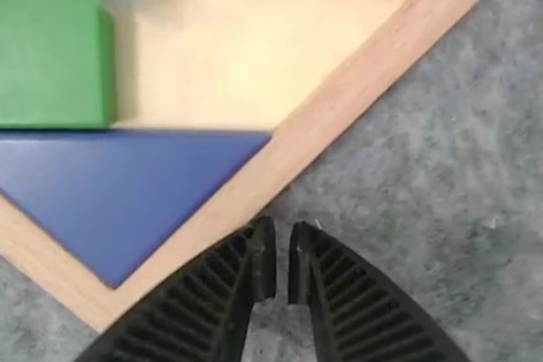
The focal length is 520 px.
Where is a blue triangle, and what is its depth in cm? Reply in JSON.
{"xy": [109, 194], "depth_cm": 11.2}
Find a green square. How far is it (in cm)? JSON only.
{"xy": [24, 31], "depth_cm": 10.4}
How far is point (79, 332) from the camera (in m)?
0.124
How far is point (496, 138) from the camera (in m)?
0.127
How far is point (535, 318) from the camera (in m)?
0.136
